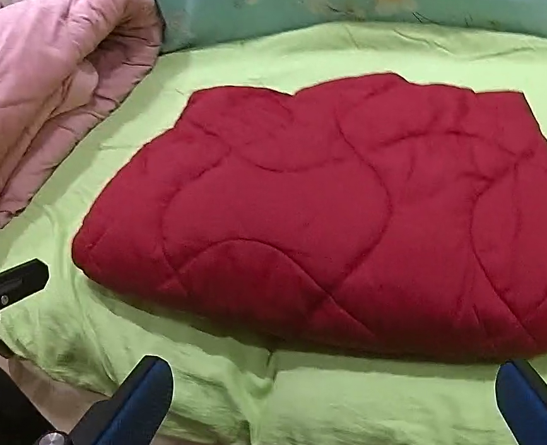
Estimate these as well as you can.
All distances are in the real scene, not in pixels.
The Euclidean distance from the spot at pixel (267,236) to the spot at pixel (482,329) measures 17 centimeters.
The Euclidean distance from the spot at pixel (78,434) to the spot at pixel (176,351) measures 31 centimeters.
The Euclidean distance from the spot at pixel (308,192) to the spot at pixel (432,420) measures 20 centimeters.
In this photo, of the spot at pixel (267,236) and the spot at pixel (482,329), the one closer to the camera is the spot at pixel (482,329).
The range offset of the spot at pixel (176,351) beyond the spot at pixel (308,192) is 5 centimeters.
